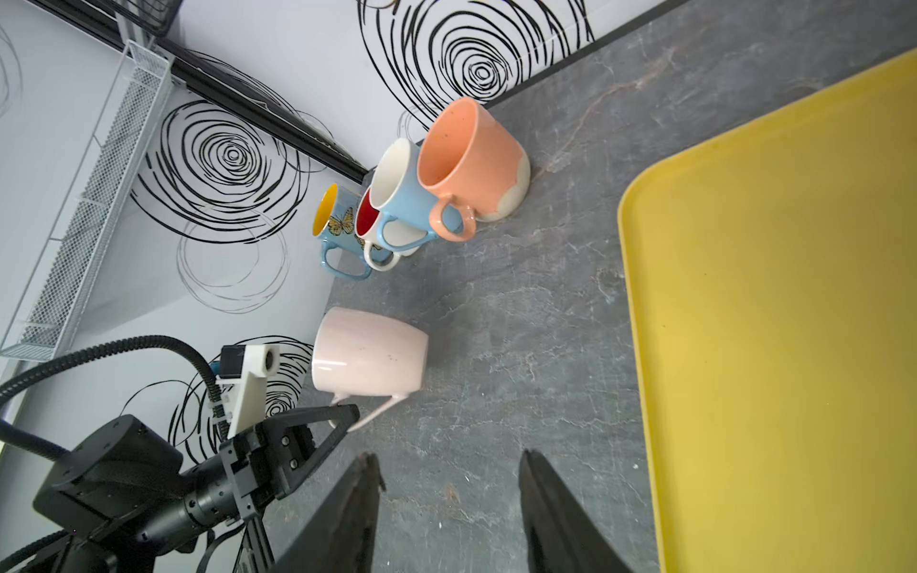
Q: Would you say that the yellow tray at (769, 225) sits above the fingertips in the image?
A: yes
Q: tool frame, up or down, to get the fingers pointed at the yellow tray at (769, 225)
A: up
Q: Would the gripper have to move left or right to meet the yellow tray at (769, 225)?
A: right
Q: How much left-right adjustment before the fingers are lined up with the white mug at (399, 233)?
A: left by 2.2in
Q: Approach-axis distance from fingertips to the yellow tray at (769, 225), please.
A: 4.6in
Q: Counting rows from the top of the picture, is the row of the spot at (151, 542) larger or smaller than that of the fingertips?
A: larger
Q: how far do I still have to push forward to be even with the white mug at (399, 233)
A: 12.5in
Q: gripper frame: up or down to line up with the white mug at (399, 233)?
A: down
